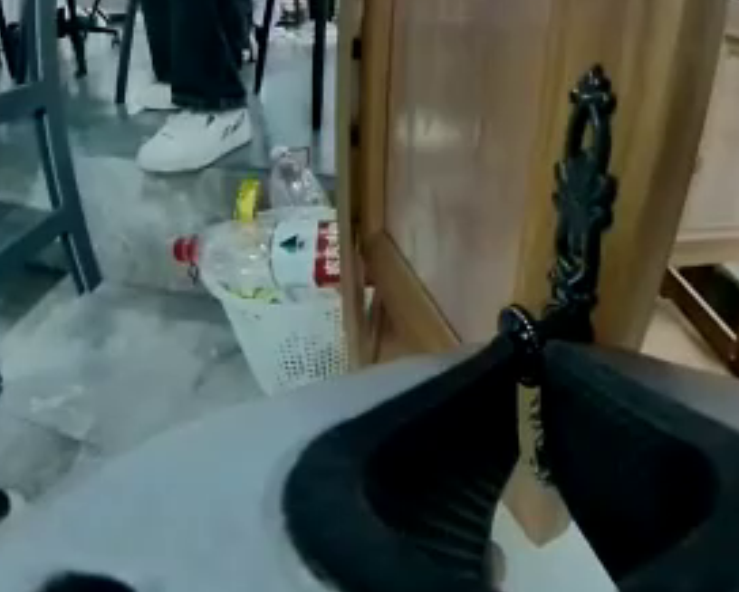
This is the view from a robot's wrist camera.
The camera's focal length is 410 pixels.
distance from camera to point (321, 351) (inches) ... 27.0
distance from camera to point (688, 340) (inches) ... 23.7
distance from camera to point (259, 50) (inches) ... 46.1
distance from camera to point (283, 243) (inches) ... 21.8
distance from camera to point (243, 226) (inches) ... 24.2
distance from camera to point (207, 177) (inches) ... 31.7
